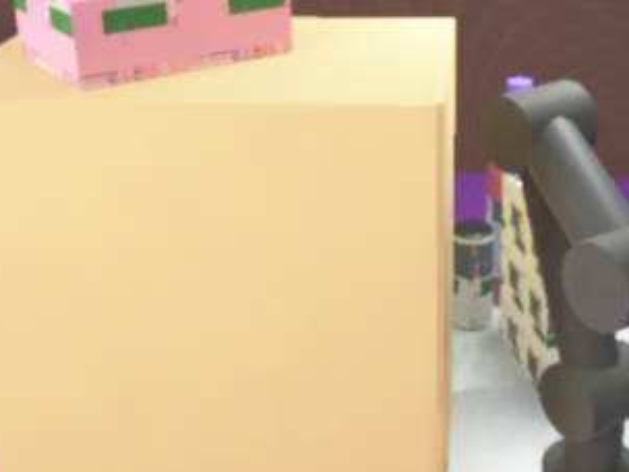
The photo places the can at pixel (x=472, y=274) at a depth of 52.0in.
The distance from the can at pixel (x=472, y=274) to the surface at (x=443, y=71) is 19.8in.
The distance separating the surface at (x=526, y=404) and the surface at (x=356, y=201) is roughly 19.0in.
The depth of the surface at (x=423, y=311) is 33.5in.
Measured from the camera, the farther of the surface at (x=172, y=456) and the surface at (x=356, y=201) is the surface at (x=172, y=456).
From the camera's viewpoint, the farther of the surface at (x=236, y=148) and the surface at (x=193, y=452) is the surface at (x=193, y=452).
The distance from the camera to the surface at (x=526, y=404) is 47.2in.
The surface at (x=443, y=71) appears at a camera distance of 33.8in.
